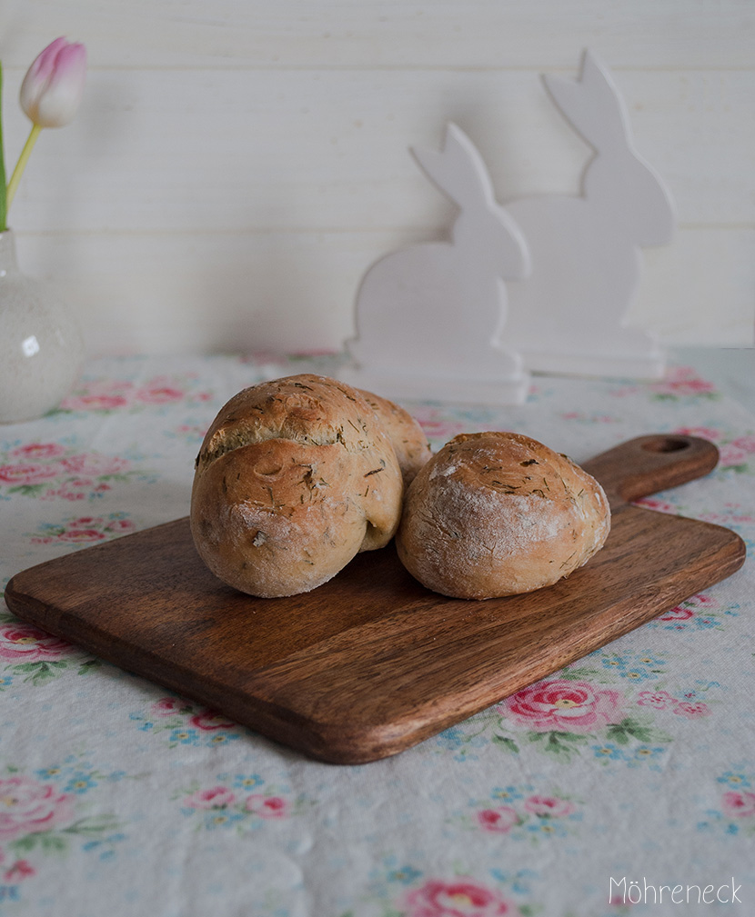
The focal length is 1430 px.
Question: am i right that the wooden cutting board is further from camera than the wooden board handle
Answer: No

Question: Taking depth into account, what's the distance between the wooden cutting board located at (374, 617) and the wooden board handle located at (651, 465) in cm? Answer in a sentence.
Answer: As the crow flies, the wooden cutting board located at (374, 617) to the wooden board handle located at (651, 465) is 22.4 cm.

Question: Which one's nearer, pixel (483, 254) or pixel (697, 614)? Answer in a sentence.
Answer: Out of pixel (483, 254) and pixel (697, 614), closest to the camera is pixel (697, 614).

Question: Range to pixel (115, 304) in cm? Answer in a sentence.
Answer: The distance between the lens and pixel (115, 304) is 108.9 cm.

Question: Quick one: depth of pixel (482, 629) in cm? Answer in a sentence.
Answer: The distance between the camera and pixel (482, 629) comes out to 56.5 cm.

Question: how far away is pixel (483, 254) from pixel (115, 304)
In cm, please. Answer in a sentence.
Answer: The 3D distance between pixel (115, 304) and pixel (483, 254) comes to 30.8 cm.

